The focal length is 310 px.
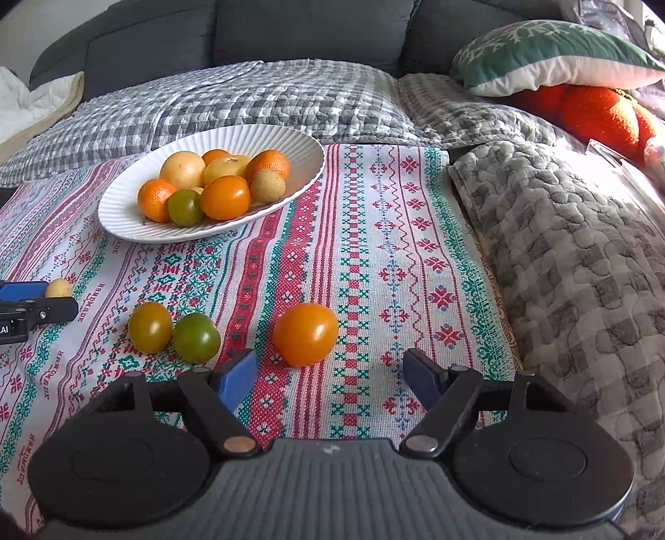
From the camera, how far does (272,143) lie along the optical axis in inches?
11.80

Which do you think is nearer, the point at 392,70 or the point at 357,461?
the point at 357,461

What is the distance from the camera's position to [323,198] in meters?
0.271

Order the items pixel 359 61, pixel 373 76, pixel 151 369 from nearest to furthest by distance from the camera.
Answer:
pixel 151 369
pixel 373 76
pixel 359 61

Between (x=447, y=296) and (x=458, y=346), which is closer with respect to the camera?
(x=458, y=346)

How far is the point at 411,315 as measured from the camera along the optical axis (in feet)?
0.603

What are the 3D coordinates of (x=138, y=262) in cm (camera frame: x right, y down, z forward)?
(-15.5, -1.6, 21.6)

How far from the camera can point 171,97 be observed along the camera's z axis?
37.8 cm

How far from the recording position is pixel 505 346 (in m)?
0.158

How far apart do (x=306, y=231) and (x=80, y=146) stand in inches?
18.31

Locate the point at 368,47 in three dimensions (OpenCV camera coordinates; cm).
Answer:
(9.8, -60.2, 62.3)

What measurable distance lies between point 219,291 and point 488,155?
270 mm

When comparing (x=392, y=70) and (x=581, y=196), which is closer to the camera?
(x=581, y=196)

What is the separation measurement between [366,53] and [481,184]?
628 millimetres

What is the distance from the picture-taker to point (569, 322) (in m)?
0.140

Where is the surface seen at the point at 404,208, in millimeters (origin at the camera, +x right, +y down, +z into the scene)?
(65, -64, 261)

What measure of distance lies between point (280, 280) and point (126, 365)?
0.383ft

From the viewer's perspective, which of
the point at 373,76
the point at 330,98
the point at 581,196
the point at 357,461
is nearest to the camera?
the point at 357,461

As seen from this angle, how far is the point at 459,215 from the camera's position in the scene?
25.4cm

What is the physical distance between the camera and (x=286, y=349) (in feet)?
0.498

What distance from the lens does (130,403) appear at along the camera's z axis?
74 mm

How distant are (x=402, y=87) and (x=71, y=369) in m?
0.769

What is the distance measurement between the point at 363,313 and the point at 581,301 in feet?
0.450
